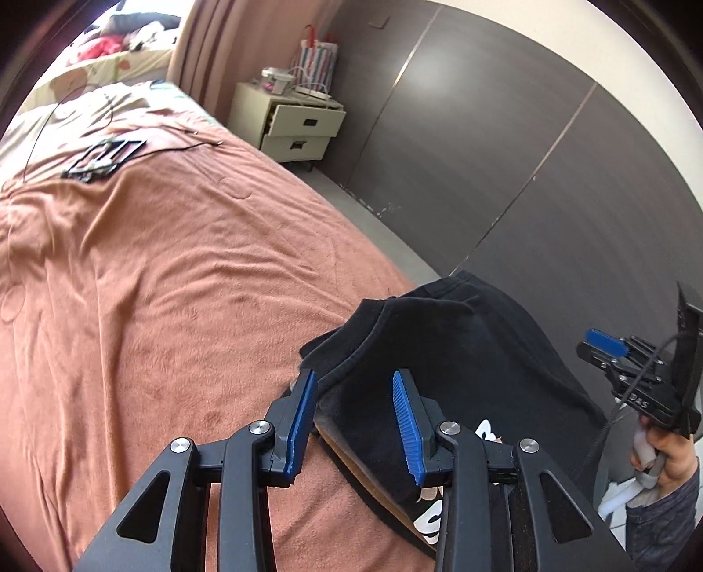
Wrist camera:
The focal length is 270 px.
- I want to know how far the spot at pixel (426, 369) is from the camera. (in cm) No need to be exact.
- about 22 centimeters
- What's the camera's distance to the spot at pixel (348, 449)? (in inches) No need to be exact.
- about 6 inches
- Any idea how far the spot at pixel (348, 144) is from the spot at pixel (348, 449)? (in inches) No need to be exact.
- about 53 inches
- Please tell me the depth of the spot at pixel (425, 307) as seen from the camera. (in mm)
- about 246 millimeters
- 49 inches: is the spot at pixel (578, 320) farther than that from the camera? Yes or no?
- no
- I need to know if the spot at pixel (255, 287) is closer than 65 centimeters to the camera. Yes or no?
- yes
